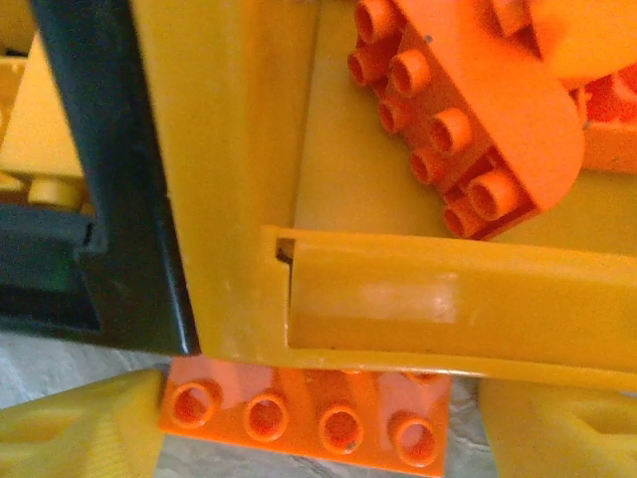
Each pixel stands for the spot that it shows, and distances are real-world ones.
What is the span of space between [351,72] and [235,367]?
0.264 ft

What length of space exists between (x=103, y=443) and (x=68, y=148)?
2.15 inches

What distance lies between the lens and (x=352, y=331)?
0.062 m

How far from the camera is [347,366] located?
6.4 centimetres

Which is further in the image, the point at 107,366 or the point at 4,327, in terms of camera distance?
the point at 107,366

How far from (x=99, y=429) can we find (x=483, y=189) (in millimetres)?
84

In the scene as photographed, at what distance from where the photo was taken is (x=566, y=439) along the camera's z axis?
62 millimetres

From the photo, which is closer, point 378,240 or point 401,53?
point 378,240

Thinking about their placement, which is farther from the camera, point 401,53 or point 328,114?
point 328,114

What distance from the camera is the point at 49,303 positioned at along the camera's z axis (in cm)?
6.6

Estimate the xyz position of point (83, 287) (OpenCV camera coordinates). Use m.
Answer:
(-0.039, 0.008, 0.063)

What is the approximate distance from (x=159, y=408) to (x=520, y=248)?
83mm

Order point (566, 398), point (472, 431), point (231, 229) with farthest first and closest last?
point (472, 431), point (566, 398), point (231, 229)

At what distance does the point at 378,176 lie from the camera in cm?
10.5

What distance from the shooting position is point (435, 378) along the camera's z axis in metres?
0.087

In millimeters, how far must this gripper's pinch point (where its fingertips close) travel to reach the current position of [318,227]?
39

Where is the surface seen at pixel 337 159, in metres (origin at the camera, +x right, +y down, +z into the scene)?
(0.005, -0.022, 0.105)

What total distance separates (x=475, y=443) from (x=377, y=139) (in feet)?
0.266

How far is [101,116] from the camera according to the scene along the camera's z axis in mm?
42

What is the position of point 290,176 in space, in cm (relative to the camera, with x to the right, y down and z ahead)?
(-0.6, -1.3, 8.3)

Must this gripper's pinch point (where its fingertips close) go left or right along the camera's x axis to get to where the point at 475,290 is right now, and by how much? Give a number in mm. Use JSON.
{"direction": "right", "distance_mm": 22}

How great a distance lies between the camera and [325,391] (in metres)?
0.085

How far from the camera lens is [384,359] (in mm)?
64

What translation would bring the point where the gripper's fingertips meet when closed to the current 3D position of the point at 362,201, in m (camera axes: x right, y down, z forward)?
(0.010, -0.045, 0.009)

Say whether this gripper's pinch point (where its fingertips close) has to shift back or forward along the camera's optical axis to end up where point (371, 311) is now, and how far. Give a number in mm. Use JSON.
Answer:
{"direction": "back", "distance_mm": 34}

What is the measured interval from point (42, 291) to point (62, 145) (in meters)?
0.028

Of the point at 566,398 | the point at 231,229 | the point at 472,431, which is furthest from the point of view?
the point at 472,431
